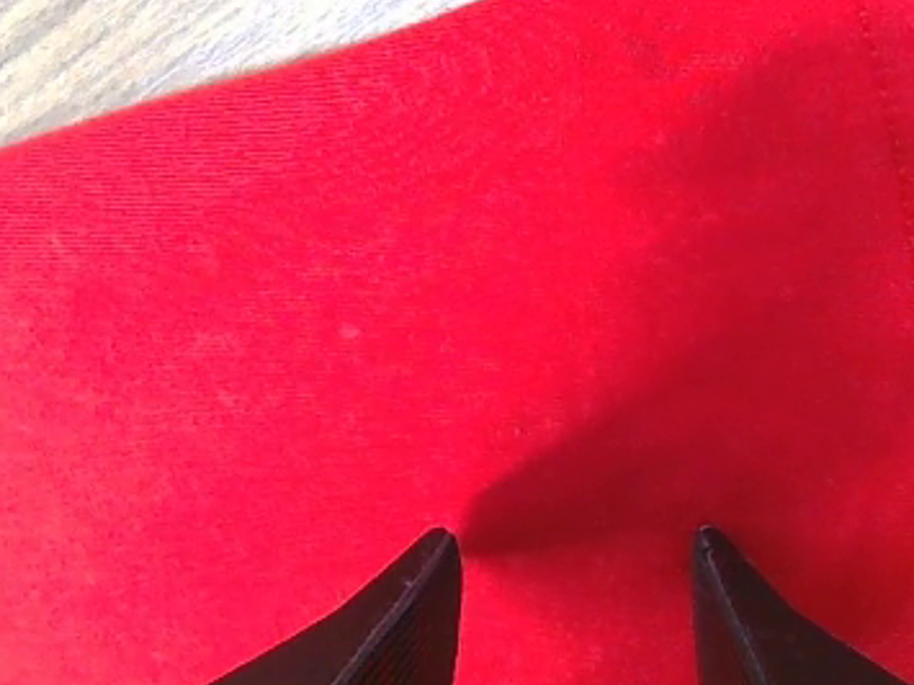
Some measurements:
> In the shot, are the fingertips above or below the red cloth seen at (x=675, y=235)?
The fingertips appear below the red cloth seen at (x=675, y=235) in the shot.
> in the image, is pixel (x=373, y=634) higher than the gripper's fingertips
No.
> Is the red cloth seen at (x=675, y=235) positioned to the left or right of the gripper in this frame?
Relative to my fingers, the red cloth is on my right.
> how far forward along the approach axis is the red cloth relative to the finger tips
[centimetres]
For the fingertips to be even with the red cloth, the arm must advance 2.2 cm.
